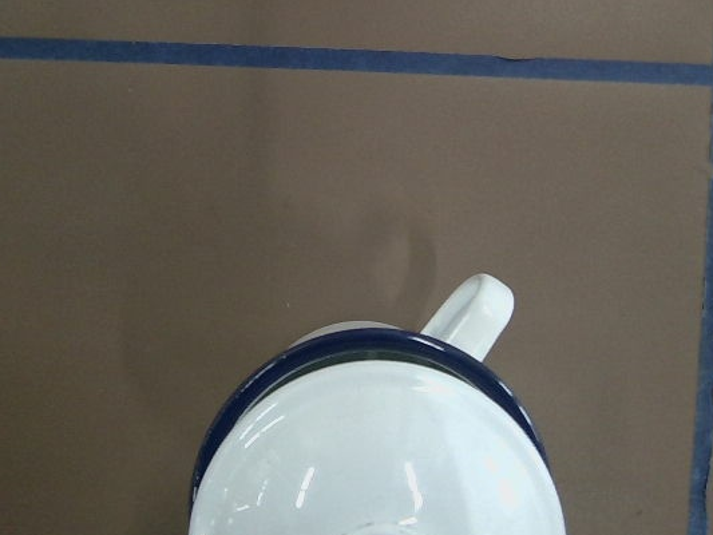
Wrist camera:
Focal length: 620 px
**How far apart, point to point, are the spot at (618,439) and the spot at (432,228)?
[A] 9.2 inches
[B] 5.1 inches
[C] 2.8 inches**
[B]

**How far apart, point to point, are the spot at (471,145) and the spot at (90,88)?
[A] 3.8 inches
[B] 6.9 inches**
[B]

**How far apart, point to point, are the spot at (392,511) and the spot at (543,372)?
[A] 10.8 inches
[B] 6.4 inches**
[B]

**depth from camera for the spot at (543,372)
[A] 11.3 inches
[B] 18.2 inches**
[A]

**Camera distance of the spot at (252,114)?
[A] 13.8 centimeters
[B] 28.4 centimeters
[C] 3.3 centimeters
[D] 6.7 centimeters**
[B]

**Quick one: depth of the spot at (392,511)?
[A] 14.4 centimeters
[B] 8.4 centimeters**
[A]

